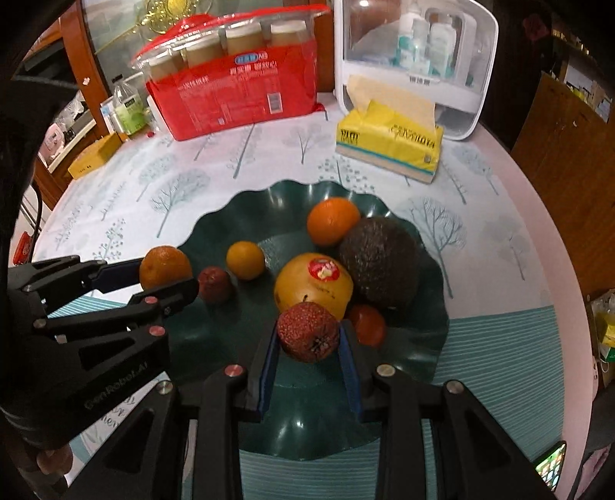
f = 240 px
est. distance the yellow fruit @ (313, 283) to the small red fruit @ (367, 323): 0.048 m.
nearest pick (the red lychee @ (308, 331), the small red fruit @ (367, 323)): The red lychee.
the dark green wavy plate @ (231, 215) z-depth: 0.220 m.
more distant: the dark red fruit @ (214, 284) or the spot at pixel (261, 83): The spot at pixel (261, 83).
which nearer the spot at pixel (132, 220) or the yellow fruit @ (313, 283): The yellow fruit @ (313, 283).
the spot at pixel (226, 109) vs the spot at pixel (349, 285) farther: The spot at pixel (226, 109).
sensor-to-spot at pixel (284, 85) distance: 0.297 m.
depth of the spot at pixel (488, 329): 0.166 m.
